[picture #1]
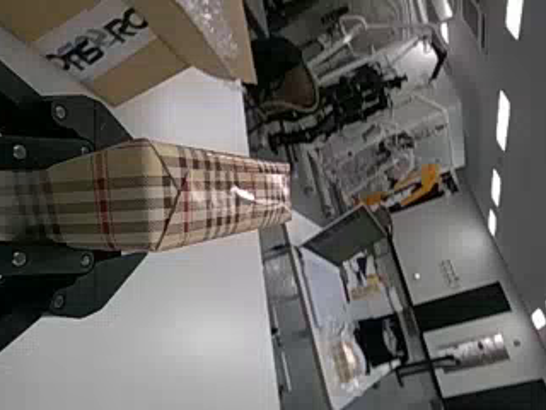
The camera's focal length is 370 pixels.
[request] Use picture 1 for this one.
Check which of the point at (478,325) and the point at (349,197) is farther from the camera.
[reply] The point at (478,325).
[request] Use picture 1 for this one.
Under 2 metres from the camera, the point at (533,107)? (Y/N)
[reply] N.
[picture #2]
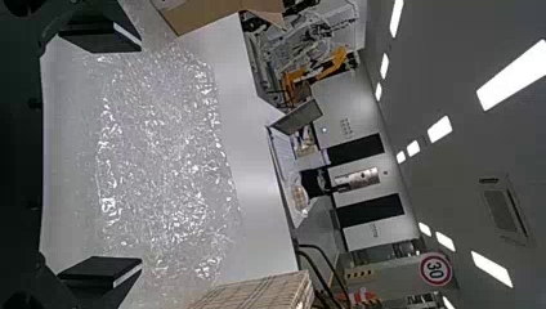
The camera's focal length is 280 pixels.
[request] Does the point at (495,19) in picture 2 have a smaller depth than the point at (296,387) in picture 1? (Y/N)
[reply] N.
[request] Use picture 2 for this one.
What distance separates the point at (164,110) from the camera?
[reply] 0.30 metres.
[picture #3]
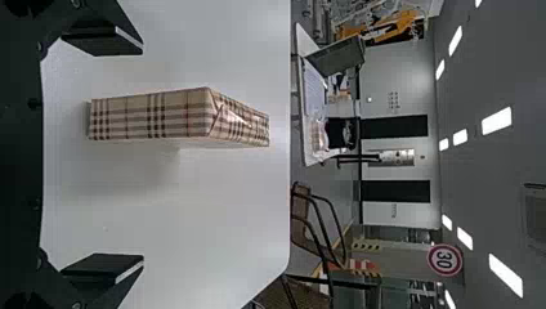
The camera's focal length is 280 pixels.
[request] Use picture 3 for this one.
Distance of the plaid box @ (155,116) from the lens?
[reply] 0.18 metres.
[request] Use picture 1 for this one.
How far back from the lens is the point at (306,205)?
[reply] 4.06 metres.
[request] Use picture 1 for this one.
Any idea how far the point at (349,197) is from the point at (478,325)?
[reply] 5.60 metres.
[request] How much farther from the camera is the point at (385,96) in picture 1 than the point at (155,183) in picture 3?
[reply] 2.92 metres.
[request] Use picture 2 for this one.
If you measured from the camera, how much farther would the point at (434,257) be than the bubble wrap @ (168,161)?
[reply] 3.95 metres.
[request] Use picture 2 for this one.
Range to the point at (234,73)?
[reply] 0.63 metres.
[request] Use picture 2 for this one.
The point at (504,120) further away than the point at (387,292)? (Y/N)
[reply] N.
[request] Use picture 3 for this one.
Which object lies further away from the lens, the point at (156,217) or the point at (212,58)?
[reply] The point at (212,58).
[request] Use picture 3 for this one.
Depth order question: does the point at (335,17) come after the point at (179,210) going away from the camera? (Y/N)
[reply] Y.
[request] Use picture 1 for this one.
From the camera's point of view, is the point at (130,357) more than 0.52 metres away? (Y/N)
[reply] N.
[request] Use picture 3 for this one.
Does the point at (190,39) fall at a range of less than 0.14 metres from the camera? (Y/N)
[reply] N.
